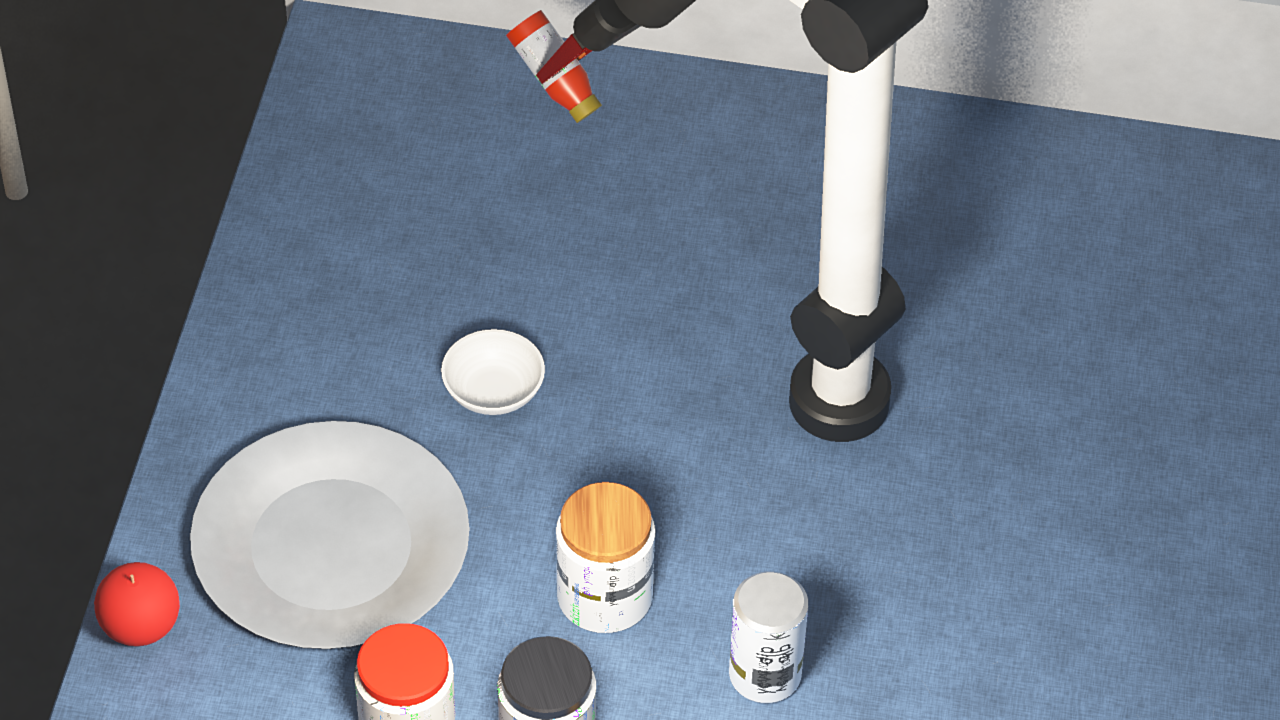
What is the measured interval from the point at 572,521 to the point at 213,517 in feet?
1.188

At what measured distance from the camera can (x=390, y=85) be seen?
353.9 cm

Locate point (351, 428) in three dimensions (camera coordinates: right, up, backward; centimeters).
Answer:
(-27.5, -6.5, -323.5)

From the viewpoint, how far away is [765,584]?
9.872 ft

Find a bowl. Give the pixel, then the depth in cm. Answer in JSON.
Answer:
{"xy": [493, 371], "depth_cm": 330.2}

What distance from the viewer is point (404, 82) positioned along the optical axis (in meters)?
3.542

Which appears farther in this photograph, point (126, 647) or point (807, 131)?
point (807, 131)

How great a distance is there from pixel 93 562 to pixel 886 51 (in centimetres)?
142.7

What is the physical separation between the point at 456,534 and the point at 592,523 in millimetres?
176

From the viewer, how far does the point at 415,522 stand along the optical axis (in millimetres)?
3187

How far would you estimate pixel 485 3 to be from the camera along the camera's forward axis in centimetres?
356.7

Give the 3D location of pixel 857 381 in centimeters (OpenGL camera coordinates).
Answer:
(20.6, -2.0, -321.9)

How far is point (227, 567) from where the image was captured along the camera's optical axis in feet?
10.317

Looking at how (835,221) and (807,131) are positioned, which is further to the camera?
(807,131)

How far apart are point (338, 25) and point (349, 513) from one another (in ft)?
2.095

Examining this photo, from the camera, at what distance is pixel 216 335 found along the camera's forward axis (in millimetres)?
3330

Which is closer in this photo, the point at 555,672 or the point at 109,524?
the point at 555,672

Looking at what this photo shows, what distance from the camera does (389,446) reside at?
10.585ft
